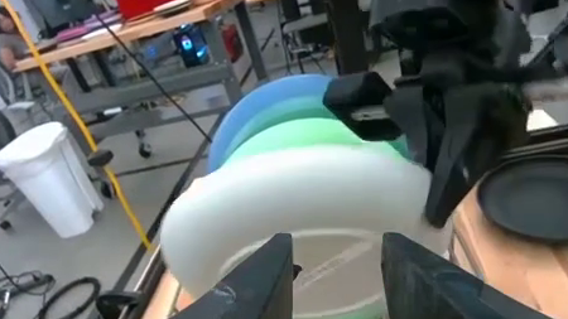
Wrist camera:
pixel (364,126) camera range ... 0.30 m
camera depth of pixel (120,100) ... 2.54 m
measured depth of pixel (90,276) ... 2.15 m
